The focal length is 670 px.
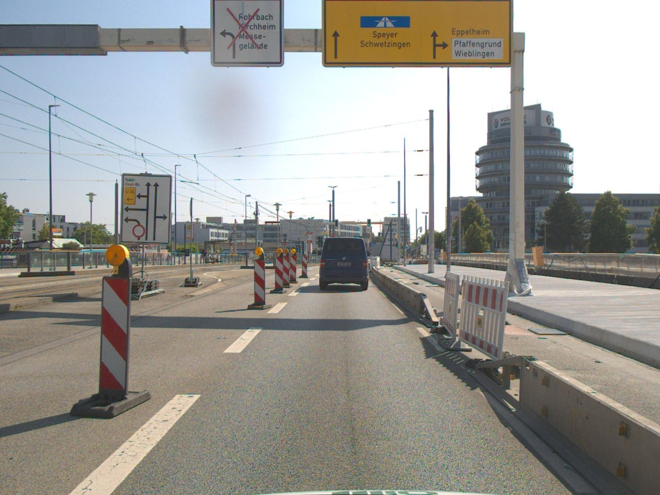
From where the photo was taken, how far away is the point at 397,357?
30.4ft

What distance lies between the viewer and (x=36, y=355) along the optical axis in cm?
917

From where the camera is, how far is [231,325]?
12971 mm

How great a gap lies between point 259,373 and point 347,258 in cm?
1636

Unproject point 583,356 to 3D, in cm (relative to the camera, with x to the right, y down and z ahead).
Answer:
(366, 150, 951)

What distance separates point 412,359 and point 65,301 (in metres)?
11.3

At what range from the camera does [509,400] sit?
21.5 ft

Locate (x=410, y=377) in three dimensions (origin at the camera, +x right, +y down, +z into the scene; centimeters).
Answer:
(95, 146, 788)

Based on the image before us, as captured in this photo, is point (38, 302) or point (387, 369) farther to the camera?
point (38, 302)

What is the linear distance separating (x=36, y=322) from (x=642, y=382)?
34.6 feet

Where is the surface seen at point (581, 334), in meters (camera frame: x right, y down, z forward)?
(4.80, 1.59, 12.59)

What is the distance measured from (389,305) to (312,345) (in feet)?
25.2

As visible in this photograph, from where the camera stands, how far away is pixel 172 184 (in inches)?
798

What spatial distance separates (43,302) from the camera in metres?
16.6

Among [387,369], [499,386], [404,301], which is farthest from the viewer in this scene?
[404,301]

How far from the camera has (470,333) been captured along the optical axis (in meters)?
9.87

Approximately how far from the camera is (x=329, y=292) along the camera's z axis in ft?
76.2

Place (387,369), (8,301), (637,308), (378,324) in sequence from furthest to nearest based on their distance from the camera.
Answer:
(8,301) > (637,308) > (378,324) > (387,369)

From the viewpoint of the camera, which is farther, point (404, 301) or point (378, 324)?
point (404, 301)

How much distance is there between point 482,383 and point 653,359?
3.76 metres

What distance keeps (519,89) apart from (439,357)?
13.3 meters

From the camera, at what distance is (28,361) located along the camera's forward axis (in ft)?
28.6
